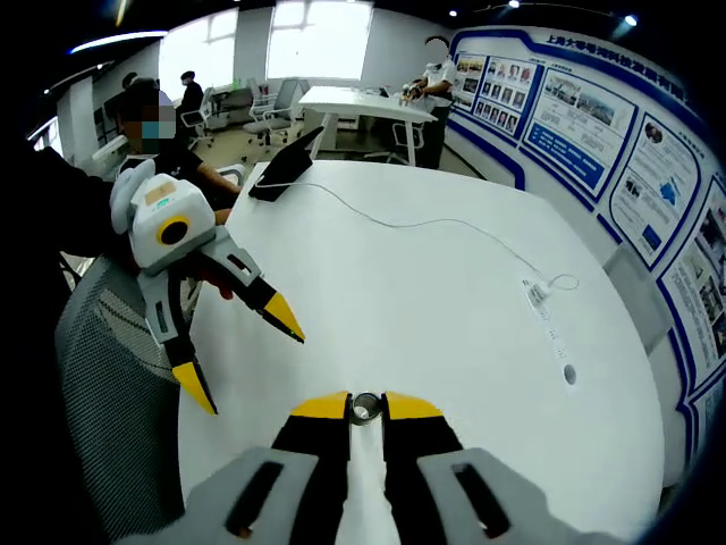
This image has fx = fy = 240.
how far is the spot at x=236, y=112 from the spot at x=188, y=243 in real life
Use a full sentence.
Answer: Going straight from the spot at x=188, y=243 to the spot at x=236, y=112 covers 180.8 inches.
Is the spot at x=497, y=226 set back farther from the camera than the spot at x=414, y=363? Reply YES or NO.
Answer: YES
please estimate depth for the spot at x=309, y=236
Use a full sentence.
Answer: The picture puts the spot at x=309, y=236 at a depth of 16.1 inches.
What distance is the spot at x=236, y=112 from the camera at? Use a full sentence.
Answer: The picture puts the spot at x=236, y=112 at a depth of 116.9 inches.
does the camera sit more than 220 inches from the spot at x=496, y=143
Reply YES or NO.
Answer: NO
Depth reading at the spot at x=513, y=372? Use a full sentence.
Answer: From where the picture was taken, the spot at x=513, y=372 is about 11.3 inches away.
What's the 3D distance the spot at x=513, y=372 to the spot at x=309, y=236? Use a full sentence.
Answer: From the spot at x=513, y=372 to the spot at x=309, y=236 it is 15.8 inches.
